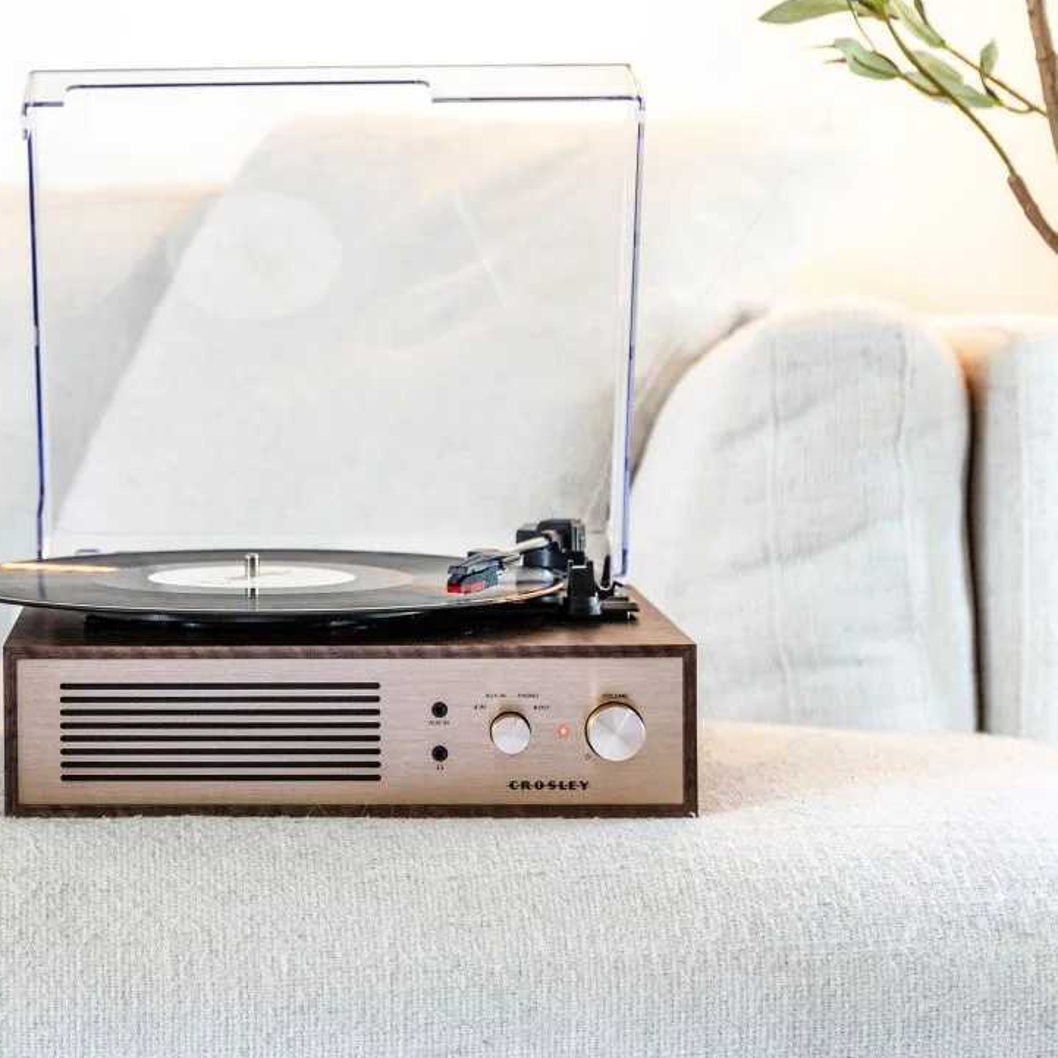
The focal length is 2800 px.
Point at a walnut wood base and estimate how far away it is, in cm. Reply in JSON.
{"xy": [344, 719], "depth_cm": 123.3}
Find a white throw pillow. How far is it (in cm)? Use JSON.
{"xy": [429, 330], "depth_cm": 171.3}
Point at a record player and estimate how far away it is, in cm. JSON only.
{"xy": [342, 454], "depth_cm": 165.3}
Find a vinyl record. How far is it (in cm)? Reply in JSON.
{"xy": [247, 584], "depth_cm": 133.4}
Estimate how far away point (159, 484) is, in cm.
162.0
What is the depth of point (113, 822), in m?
1.23
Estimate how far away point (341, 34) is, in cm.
223.0
